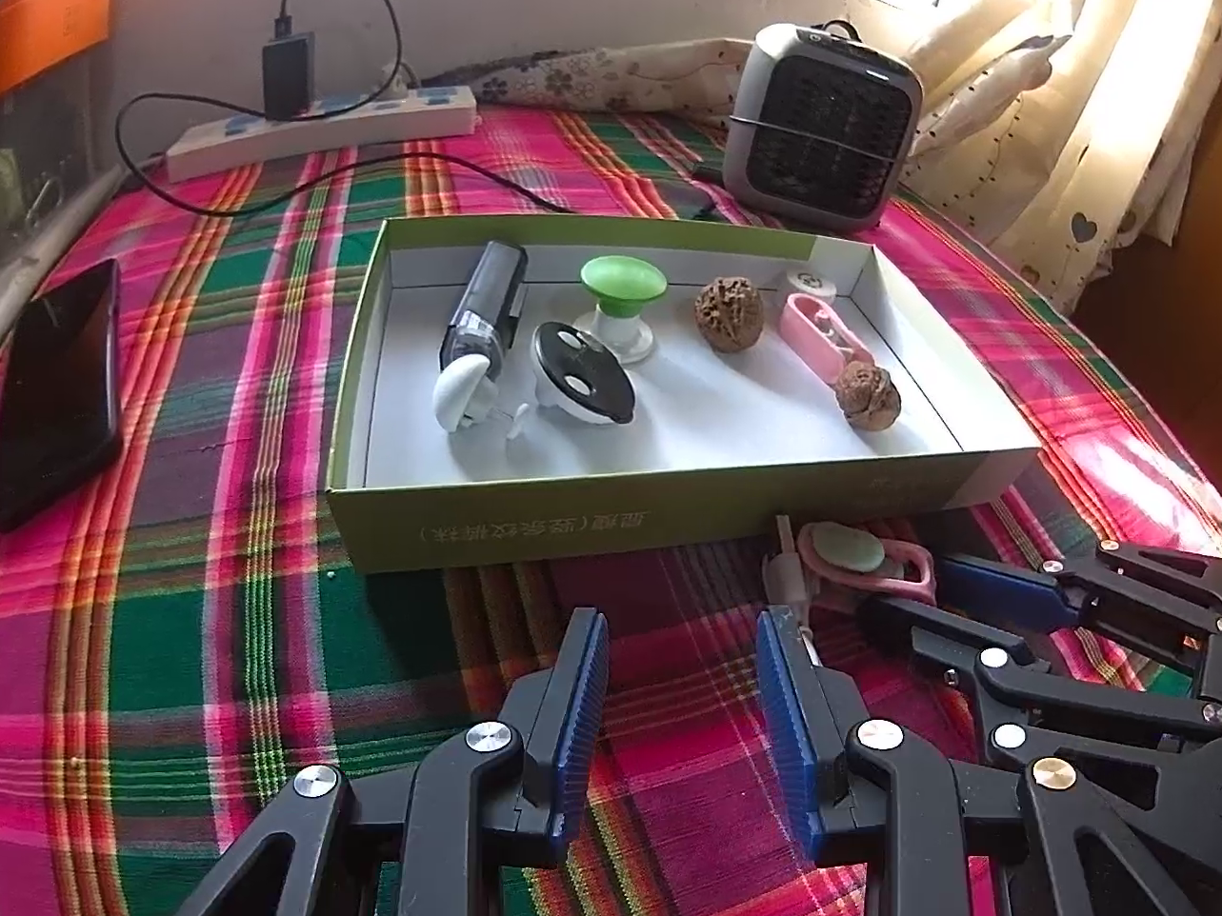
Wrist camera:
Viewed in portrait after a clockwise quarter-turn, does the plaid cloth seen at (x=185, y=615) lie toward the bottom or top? top
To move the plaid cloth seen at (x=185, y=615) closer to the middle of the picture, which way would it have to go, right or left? right
